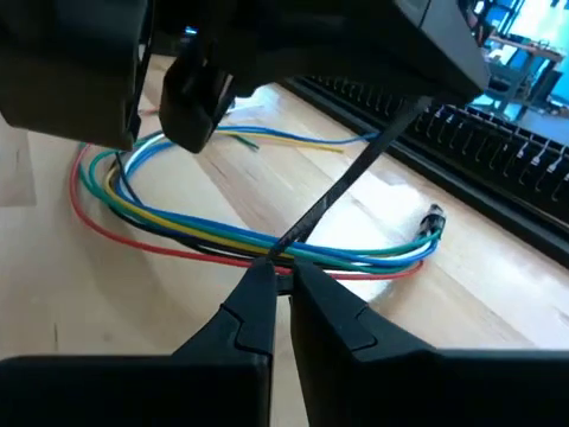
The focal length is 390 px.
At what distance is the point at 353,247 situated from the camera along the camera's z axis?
205 mm

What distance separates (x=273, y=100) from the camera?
15.82 inches

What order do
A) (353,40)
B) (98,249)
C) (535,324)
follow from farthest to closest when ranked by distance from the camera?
1. (535,324)
2. (98,249)
3. (353,40)

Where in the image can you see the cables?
[231, 237]

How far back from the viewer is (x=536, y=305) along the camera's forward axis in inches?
8.21

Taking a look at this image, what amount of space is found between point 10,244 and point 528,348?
0.218 meters

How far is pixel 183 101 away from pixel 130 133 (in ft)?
0.218

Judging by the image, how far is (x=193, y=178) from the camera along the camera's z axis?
0.715 feet

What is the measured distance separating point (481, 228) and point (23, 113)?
27.4 cm

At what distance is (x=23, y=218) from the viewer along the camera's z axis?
0.148 m

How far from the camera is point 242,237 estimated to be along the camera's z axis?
0.531ft

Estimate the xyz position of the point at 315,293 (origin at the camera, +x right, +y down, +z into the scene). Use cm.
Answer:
(0.6, 1.7, 8.1)

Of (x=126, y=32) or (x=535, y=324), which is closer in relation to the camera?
(x=126, y=32)

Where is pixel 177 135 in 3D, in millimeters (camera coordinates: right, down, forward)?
(-50, -36, 174)

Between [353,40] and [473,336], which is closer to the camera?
[353,40]

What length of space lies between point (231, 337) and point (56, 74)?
0.063 metres

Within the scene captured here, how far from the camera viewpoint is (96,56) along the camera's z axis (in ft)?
0.236

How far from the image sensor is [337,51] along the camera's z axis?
130 millimetres
